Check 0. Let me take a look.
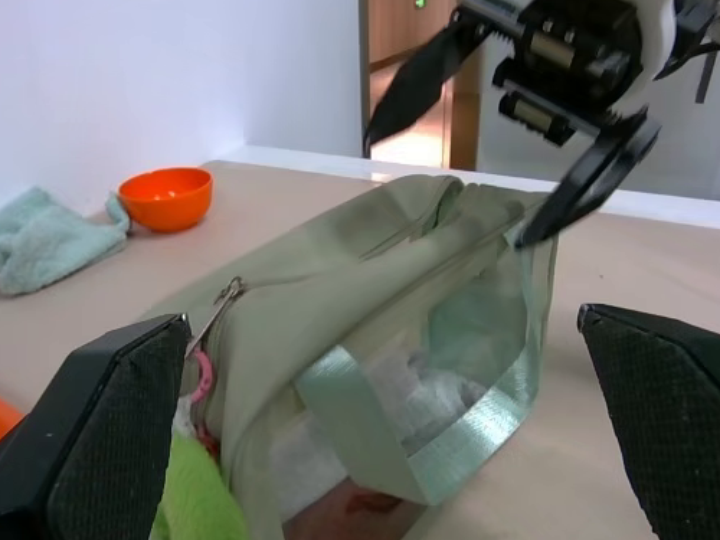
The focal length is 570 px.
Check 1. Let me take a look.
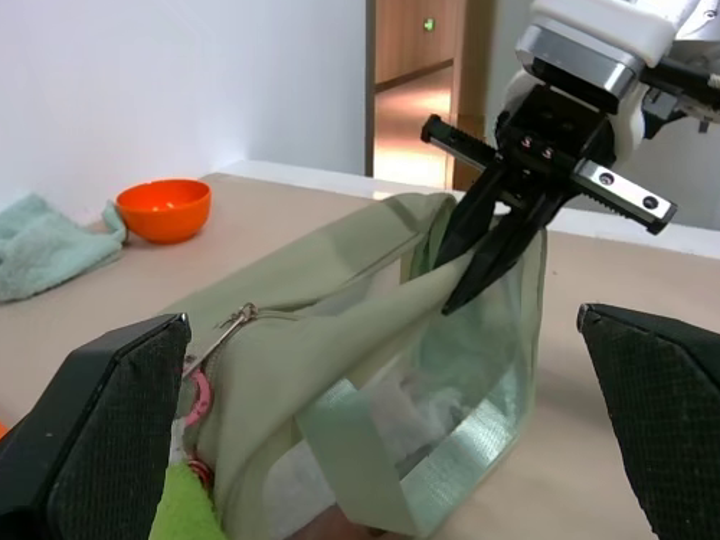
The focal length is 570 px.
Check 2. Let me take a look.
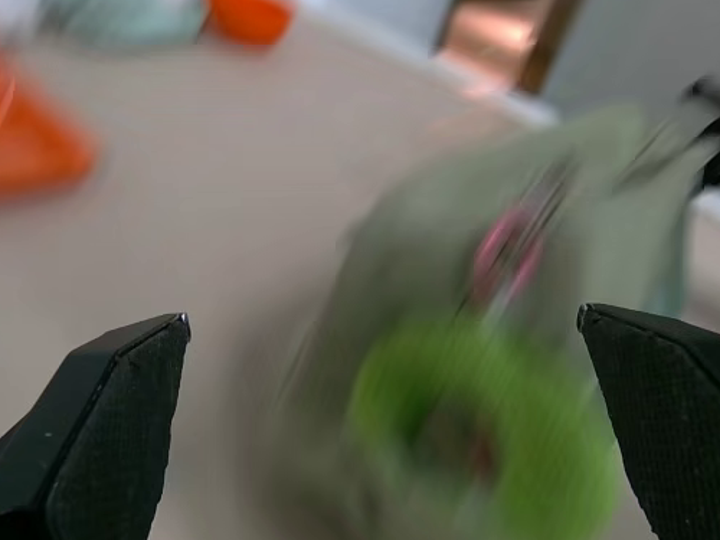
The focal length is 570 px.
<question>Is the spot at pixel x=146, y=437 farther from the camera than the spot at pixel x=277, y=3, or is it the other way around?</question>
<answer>The spot at pixel x=277, y=3</answer>
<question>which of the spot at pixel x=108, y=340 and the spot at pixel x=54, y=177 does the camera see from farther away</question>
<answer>The spot at pixel x=54, y=177</answer>
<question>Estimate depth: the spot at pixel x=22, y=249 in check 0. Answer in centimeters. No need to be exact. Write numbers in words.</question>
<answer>Fifty-four centimetres</answer>
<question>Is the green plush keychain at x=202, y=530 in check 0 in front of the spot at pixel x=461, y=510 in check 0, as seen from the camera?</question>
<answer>Yes</answer>
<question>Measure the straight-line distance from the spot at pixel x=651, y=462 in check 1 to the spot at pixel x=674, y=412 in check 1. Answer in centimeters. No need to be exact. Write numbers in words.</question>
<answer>One centimetre</answer>
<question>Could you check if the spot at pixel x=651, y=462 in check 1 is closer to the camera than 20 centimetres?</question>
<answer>Yes</answer>
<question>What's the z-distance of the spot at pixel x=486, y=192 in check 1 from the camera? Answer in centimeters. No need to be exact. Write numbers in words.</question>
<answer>Twenty-six centimetres</answer>
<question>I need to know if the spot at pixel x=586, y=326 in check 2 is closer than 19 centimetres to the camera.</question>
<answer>Yes</answer>
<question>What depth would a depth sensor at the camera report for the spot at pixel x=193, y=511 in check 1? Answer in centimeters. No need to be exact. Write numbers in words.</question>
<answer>Fifteen centimetres</answer>
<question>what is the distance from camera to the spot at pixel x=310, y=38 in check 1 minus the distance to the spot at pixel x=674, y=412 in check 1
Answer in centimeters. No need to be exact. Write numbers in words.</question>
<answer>Ninety-one centimetres</answer>
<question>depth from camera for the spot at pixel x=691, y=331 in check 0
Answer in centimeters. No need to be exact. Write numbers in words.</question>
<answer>Eight centimetres</answer>
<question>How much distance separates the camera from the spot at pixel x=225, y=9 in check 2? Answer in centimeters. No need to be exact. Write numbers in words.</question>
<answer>Sixty-two centimetres</answer>
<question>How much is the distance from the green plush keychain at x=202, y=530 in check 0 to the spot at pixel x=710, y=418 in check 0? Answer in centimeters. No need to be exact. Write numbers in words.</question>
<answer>Thirteen centimetres</answer>
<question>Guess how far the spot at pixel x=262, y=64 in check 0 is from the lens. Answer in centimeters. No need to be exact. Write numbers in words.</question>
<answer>Ninety-two centimetres</answer>
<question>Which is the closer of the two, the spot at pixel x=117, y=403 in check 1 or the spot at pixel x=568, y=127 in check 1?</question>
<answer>The spot at pixel x=117, y=403 in check 1</answer>
